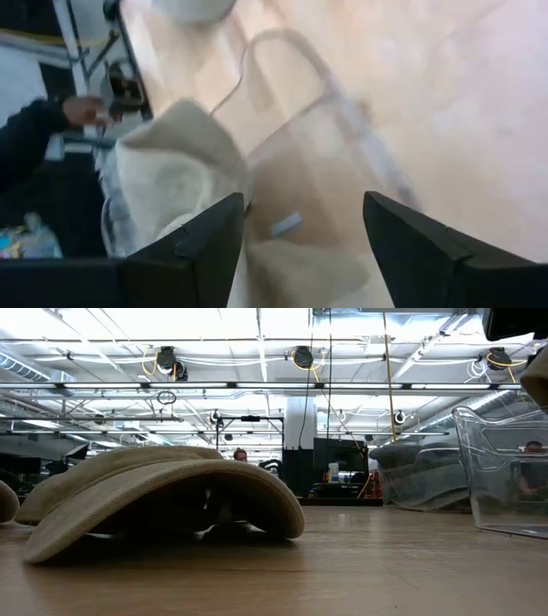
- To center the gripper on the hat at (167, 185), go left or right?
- left
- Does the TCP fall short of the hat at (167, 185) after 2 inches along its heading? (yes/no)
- yes
